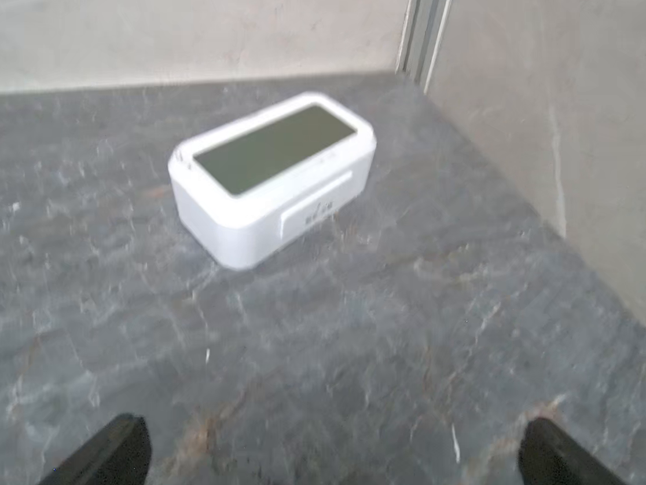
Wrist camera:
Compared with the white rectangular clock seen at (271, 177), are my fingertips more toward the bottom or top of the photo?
The fingertips are nearer the bottom of the photo than the white rectangular clock seen at (271, 177).
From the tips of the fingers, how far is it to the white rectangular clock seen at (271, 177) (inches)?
6.4 in away.
